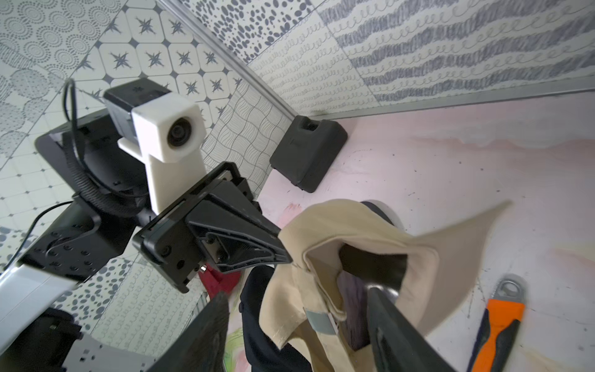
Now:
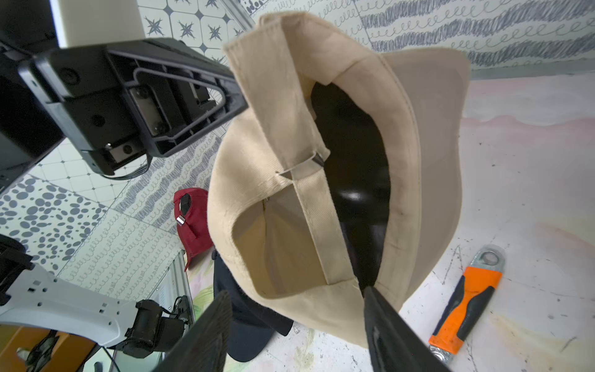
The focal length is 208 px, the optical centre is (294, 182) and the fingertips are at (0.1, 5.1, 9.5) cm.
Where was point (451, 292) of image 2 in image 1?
[477, 327]
